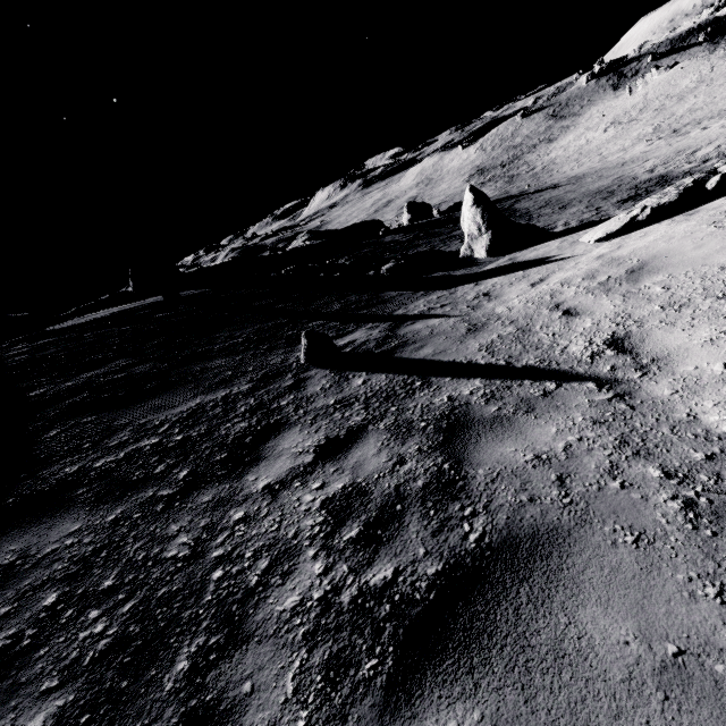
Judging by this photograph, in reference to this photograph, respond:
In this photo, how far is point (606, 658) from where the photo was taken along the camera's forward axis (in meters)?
1.58

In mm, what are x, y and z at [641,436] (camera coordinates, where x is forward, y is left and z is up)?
(2797, -2146, -564)

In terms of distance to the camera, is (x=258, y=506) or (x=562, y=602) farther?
(x=258, y=506)

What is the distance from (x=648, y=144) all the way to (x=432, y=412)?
53019mm

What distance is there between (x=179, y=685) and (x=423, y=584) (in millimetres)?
1375

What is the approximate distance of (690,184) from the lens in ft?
25.6

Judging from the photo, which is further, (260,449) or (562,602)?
(260,449)

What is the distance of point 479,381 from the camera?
14.0ft

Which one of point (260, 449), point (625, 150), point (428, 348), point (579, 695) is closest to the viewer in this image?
point (579, 695)

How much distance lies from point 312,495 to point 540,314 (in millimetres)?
4565

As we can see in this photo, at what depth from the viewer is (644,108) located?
60969 millimetres

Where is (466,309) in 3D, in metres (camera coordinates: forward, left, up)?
(7.35, -2.10, 1.09)

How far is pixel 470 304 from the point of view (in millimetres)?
7664

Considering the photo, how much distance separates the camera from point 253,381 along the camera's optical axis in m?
5.86

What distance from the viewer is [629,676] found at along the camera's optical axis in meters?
1.51

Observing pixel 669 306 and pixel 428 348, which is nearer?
pixel 669 306

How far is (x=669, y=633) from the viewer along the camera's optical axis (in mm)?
1611

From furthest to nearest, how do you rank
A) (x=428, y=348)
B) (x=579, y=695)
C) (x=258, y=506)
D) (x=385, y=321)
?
(x=385, y=321)
(x=428, y=348)
(x=258, y=506)
(x=579, y=695)

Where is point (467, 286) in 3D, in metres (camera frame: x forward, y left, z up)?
(9.44, -2.73, 1.99)

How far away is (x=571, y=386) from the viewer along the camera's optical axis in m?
3.70

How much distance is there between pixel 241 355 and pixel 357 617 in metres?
5.93

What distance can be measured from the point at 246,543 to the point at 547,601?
1994 millimetres

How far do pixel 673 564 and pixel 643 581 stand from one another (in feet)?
0.66
